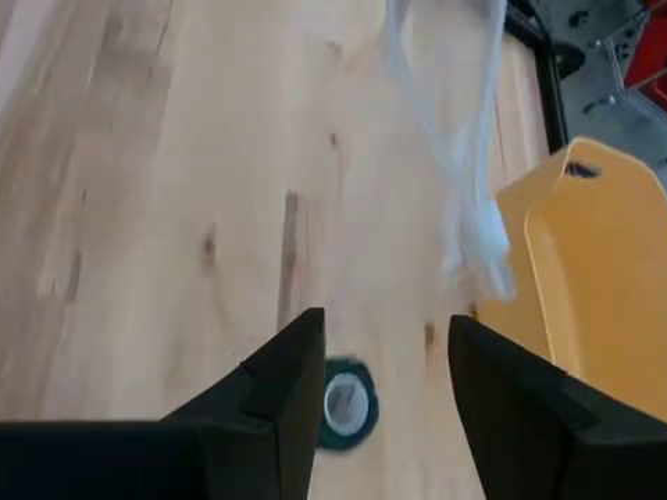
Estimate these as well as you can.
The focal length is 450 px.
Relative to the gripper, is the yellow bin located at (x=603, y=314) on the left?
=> No.
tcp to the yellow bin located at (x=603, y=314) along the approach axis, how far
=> 309 millimeters.
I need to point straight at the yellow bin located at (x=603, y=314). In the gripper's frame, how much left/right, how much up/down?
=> Right 248 millimeters; down 164 millimeters.
